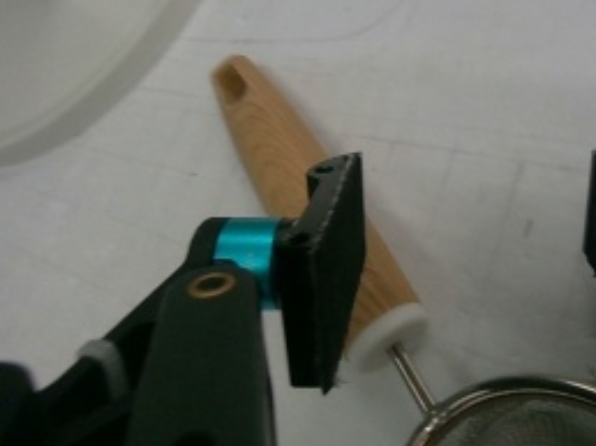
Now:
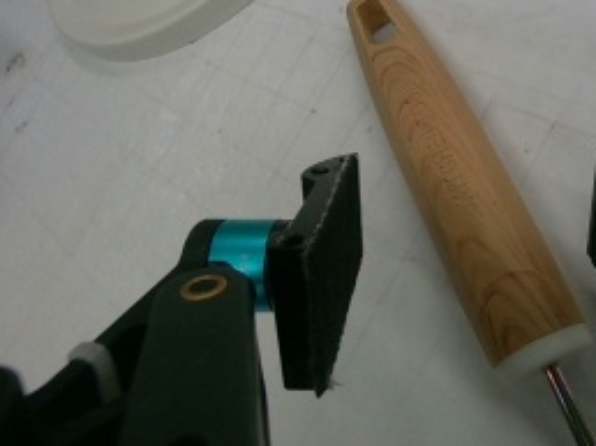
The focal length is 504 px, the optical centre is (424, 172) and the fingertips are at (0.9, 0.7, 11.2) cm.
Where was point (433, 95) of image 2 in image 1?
[279, 137]
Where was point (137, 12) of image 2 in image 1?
[20, 115]
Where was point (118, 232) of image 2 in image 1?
[9, 330]
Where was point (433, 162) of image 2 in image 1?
[279, 194]
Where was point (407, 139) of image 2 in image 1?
[260, 179]
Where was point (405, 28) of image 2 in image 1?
[256, 86]
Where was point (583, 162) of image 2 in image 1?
[420, 171]
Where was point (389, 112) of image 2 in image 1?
[251, 158]
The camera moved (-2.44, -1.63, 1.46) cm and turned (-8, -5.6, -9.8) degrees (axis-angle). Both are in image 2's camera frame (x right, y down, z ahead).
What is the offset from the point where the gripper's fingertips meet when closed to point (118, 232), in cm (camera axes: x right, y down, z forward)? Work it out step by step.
Match in image 1: (9, 330)
Lens distortion: small
With the camera's turn undone = (9, 330) rotated by (8, 5.6, 9.8) degrees = (81, 186)
Shift in y = 186 − 232 = -46 px
Pixels from centre = 186 − 172 = 14 px
Depth = (focal length × move down − pixels from centre × move ahead) / shift = (504 × (-1.63) − 14 × 1.46) / (-46) = (-821.52 − 20.44) / (-46) = -841.96 / (-46) = 18.3 cm
Right of the camera = (x − centre x) × depth / focal length = (118 − 424) × 18.3 / 504 = -11.1 cm
Down from the camera = (y − centre y) × depth / focal length = (232 − 172) × 18.3 / 504 = 2.2 cm
Offset = (right, down, depth) − fingertips = (-11.1, 2.2, 18.3) − (0.9, 0.7, 11.2) = (-12.0, 1.5, 7.1) cm
Between the fingers? no
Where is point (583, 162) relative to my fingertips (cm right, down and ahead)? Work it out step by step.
Match in image 1: (420, 171)
Lens distortion: small
With the camera's turn undone = (420, 171) rotated by (8, 5.6, 9.8) degrees = (476, 104)
Shift in x = 476 − 583 = -107 px
Pixels from centre = 476 − 424 = 52 px
Depth = (focal length × move right − pixels from centre × move ahead) / shift = (504 × (-2.44) − 52 × 1.46) / (-107) = (-1229.76 − 75.92) / (-107) = -1305.68 / (-107) = 12.2 cm
Right of the camera = (x − centre x) × depth / focal length = (583 − 424) × 12.2 / 504 = 3.8 cm
Down from the camera = (y − centre y) × depth / focal length = (162 − 172) × 12.2 / 504 = -0.2 cm
Offset = (right, down, depth) − fingertips = (3.8, -0.2, 12.2) − (0.9, 0.7, 11.2) = (2.9, -0.9, 1.0) cm
Between the fingers? maybe
